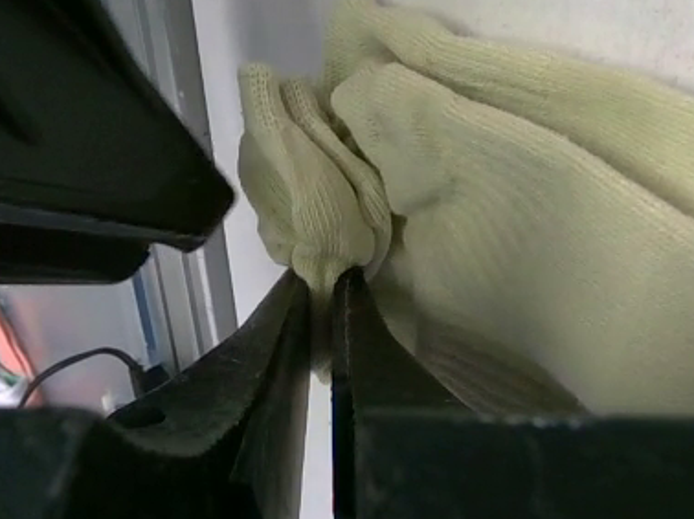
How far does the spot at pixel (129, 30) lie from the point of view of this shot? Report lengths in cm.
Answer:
About 22.7 cm.
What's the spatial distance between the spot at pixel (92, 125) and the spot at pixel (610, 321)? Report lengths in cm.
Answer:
About 8.0 cm.
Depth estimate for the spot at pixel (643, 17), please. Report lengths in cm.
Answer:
About 9.1 cm.
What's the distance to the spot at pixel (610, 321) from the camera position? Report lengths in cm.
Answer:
About 10.1 cm.
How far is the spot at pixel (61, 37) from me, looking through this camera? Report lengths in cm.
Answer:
About 10.5 cm.
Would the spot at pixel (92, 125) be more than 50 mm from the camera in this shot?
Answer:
Yes.
